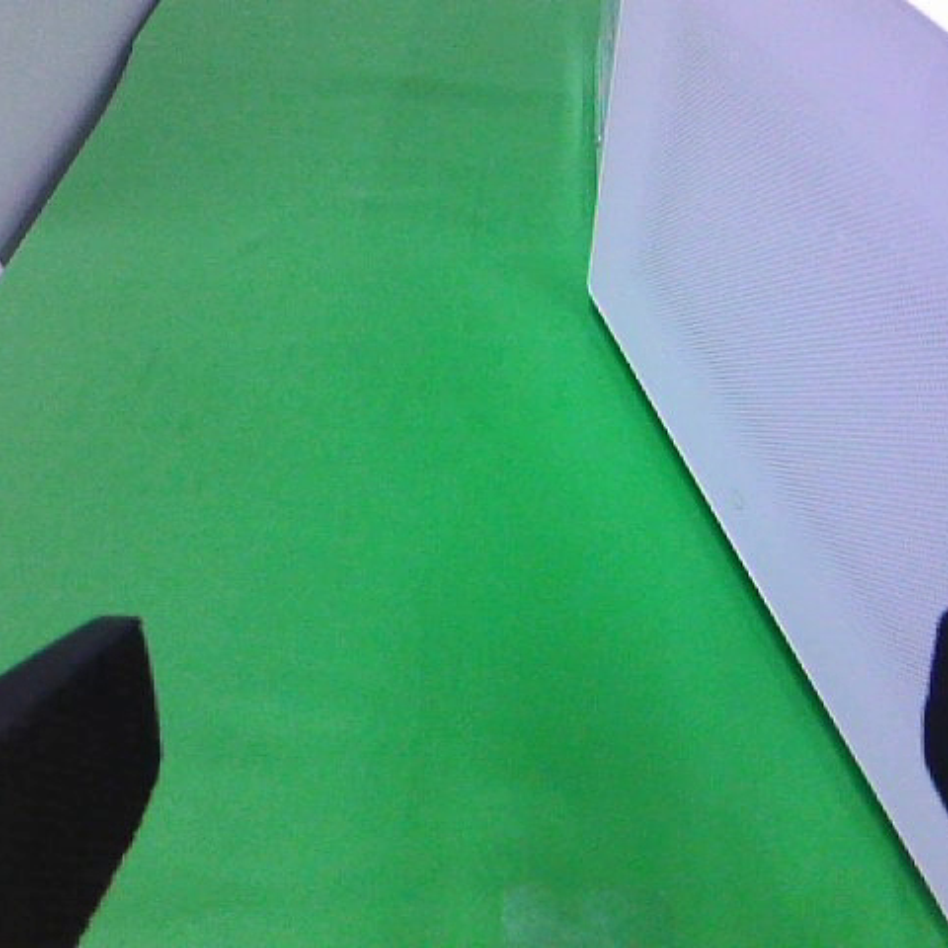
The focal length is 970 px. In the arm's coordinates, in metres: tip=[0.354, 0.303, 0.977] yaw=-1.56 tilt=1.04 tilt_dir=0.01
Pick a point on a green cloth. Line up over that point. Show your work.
Green cloth: at (289, 399)
Going straight down, the gripper lands: below the picture
Offset right in the picture ≈ -0.125 m
Offset up in the picture ≈ 0.273 m
Picture right, in the arm's axes = (cos(yaw), sin(yaw)) = (cos(-1.56), sin(-1.56)) = (0.011, -1.000)
Picture up, in the arm's axes = (-sin(yaw), cos(yaw)) = (1.000, 0.011)
Move = offset right × picture right + offset up × picture up = -0.125 × (0.011, -1.000) + 0.273 × (1.000, 0.011) = (0.272, 0.128) m
New position = tip + move = (0.354, 0.303) + (0.272, 0.128) = (0.626, 0.431) m
Length of the move = √(0.272² + 0.128²) = 0.301 m
Lined up to begin with (within 0.02 m)? 0.301 ≥ 0.02, so no
